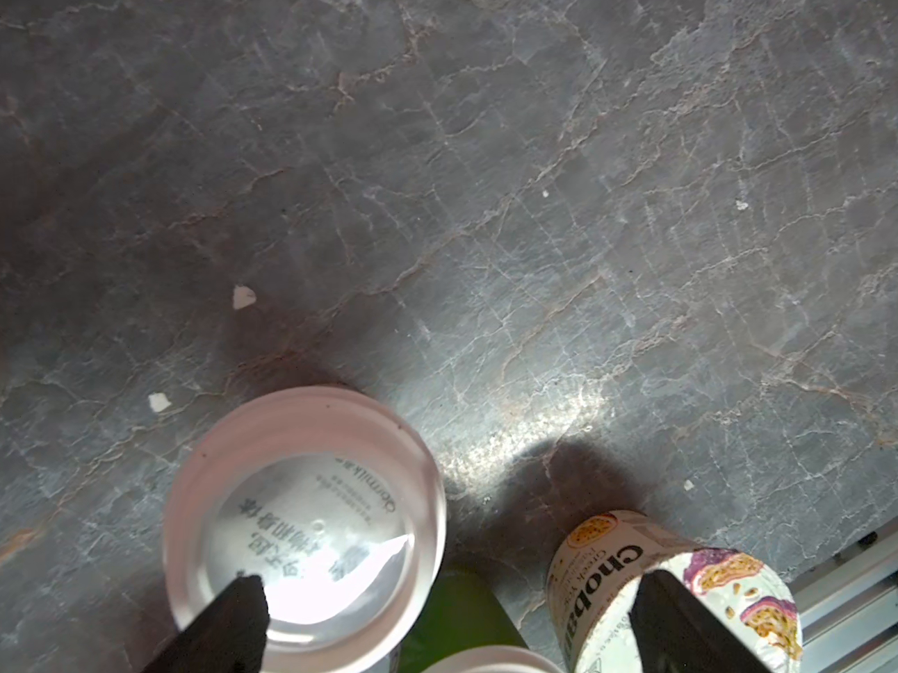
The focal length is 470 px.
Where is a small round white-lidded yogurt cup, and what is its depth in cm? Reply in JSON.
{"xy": [306, 494], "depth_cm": 11.6}
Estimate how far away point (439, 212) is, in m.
0.188
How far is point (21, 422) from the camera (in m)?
0.168
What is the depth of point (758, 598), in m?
0.175
